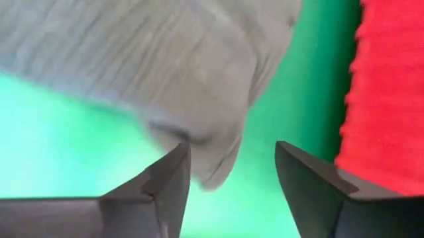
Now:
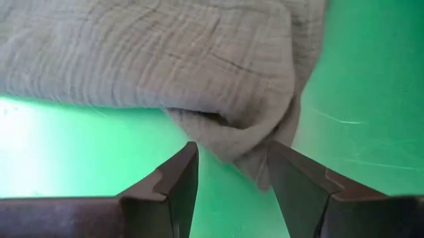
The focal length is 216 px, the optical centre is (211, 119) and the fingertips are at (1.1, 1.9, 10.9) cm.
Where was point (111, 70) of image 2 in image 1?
[99, 69]
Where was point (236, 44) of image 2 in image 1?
[211, 71]
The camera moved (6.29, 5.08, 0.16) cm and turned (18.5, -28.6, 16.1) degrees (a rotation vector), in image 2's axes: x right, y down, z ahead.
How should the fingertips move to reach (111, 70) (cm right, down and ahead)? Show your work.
In image 1: (99, 69)
Lens distortion: small
Corrected for the turn = (99, 69) rotated by (-18.5, 28.6, -16.1) degrees = (216, 157)
Disparity in x = 216 - 111 = 105 px
Pixels from centre = 216 - 211 = 5 px
Depth = (focal length · move right - pixels from centre · move ahead) / disparity = (216 · 6.29 - 5 · 0.16) / 105 = (1358.64 - 0.8) / 105 = 1357.84 / 105 = 12.9 cm
Right of the camera = (x - centre x) · depth / focal length = (111 - 211) · 12.9 / 216 = -6.0 cm
Down from the camera = (y - centre y) · depth / focal length = (70 - 119) · 12.9 / 216 = -2.9 cm
From the fingertips = (right, down, depth) - fingertips = (-6.0, -2.9, 12.9) - (1.1, 1.9, 10.9) = (-7.1, -4.8, 2.0) cm
Would the fingertips close on that exact spot? no
